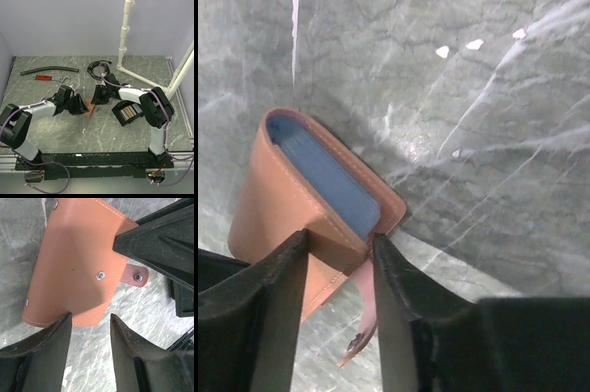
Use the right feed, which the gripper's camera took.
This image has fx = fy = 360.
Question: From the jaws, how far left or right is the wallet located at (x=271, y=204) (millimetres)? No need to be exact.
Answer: left 32 millimetres

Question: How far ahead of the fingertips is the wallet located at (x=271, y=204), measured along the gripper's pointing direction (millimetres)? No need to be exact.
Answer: 19 millimetres

